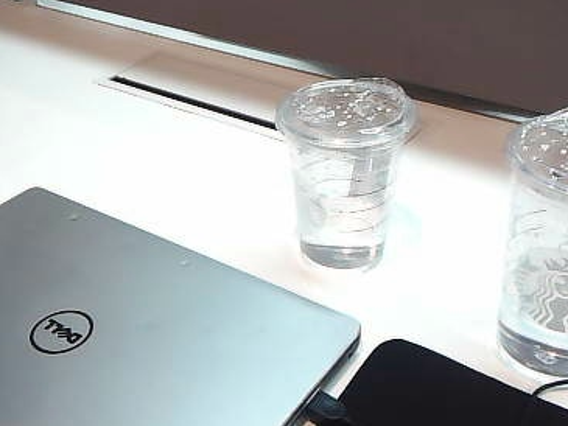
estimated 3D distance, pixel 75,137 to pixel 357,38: 32.3 centimetres.
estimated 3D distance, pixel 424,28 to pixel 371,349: 39.4 centimetres.
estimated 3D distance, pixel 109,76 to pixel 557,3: 50.2 centimetres.
